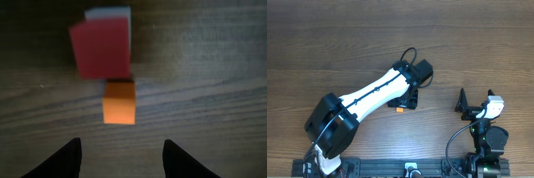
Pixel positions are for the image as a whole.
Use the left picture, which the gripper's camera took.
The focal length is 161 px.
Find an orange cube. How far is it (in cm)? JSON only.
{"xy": [119, 102], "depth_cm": 12.3}
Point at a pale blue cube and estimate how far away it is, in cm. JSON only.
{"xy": [108, 12], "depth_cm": 10.7}
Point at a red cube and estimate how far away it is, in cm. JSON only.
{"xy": [101, 47], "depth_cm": 7.5}
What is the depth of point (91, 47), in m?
0.07
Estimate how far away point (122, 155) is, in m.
0.20
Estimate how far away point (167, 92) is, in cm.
14.5
